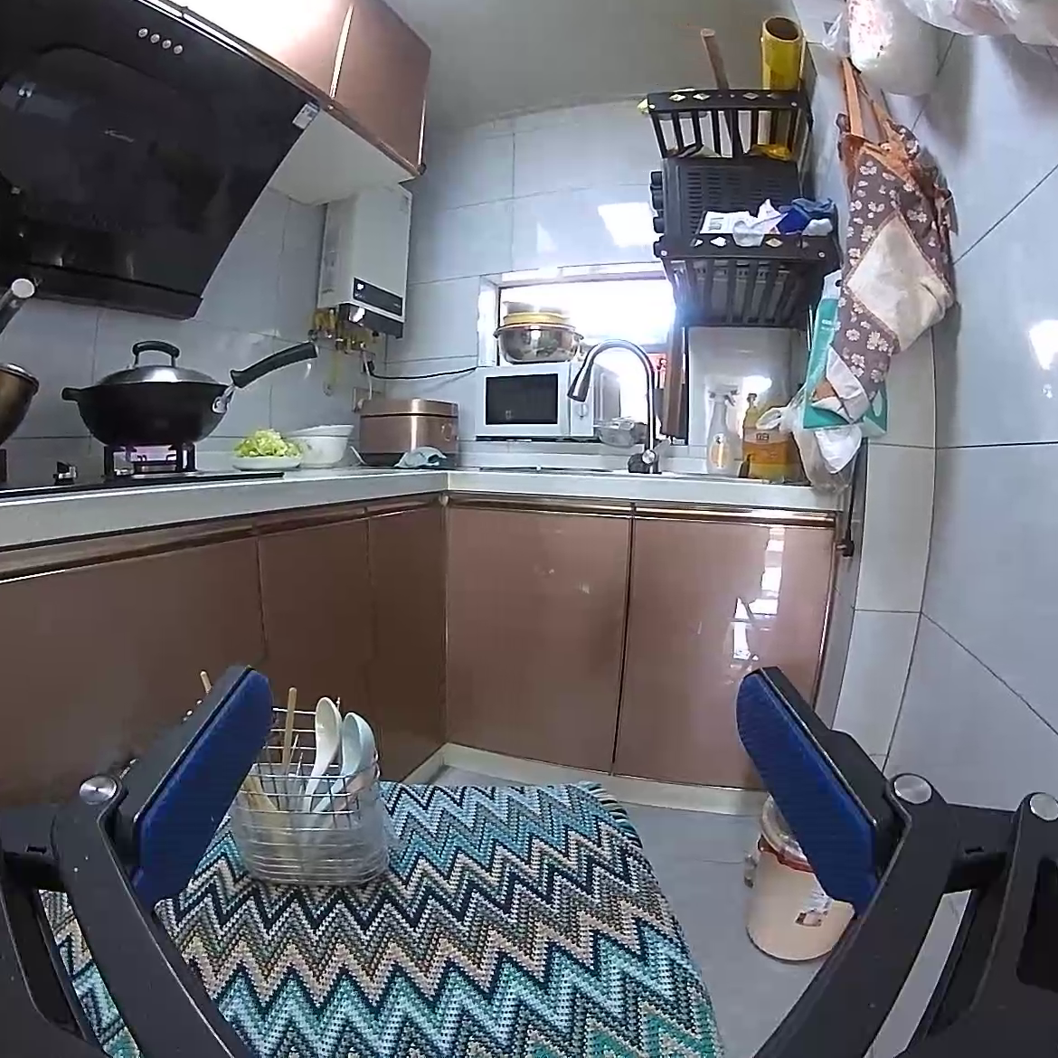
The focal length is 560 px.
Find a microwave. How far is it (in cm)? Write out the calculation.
Location: (521, 402)
Edge pixels: (547, 363), (547, 439)
Apparent span = 439 - 363 = 76 px
Actual span ≈ 25.2 cm
Depth = focal length × actual span / apparent span = 560 × 25.2 / 76 = 185.7 cm
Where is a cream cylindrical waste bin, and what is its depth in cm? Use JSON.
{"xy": [792, 921], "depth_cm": 63.6}
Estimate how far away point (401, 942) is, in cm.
34.7
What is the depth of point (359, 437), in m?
1.721
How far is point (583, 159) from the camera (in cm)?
167.4
